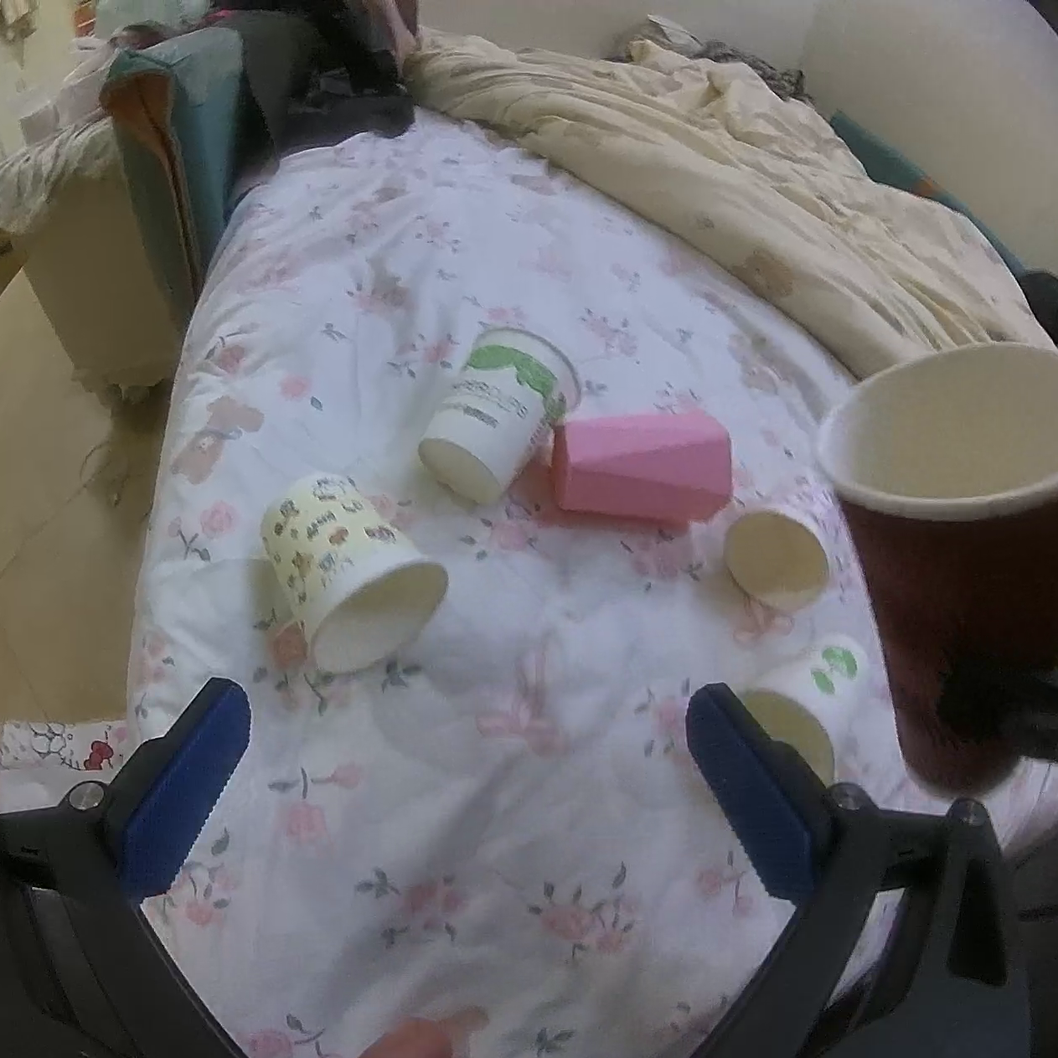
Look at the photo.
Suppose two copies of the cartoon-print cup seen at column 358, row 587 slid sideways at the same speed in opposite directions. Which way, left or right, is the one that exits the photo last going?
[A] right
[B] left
[A]
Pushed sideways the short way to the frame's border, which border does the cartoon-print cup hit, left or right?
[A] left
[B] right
[A]
